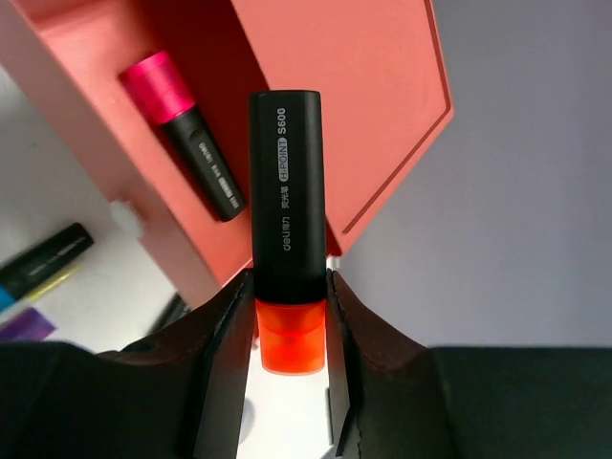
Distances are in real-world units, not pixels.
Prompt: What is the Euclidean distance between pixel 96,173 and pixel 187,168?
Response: The real-world distance between pixel 96,173 and pixel 187,168 is approximately 2.3 inches.

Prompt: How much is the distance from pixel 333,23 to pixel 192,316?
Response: Straight-line distance, pixel 333,23 to pixel 192,316: 7.8 inches.

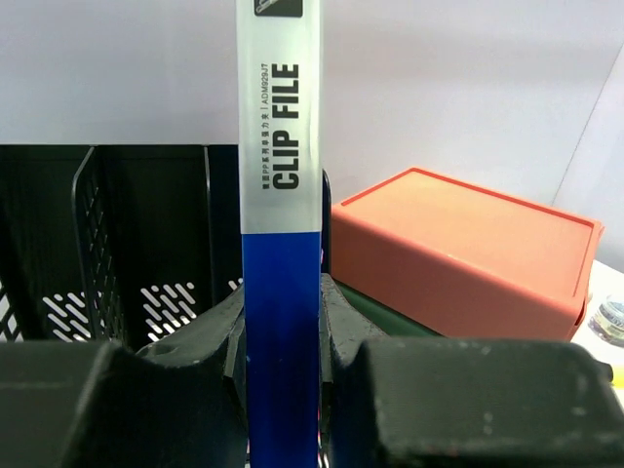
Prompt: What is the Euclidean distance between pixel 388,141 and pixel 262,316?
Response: The real-world distance between pixel 388,141 and pixel 262,316 is approximately 21.0 inches.

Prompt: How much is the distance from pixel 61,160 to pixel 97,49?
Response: Straight-line distance, pixel 61,160 to pixel 97,49: 5.7 inches.

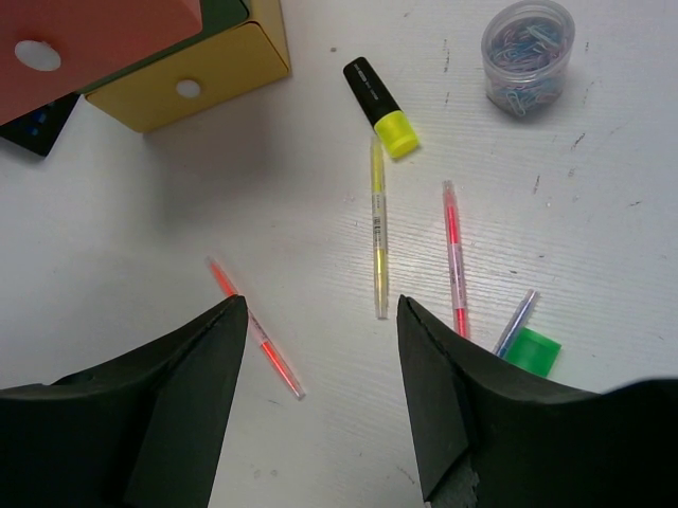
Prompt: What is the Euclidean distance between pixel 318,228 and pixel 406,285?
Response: The real-world distance between pixel 318,228 and pixel 406,285 is approximately 3.6 inches.

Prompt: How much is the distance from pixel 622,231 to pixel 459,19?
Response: Straight-line distance, pixel 622,231 to pixel 459,19: 8.9 inches.

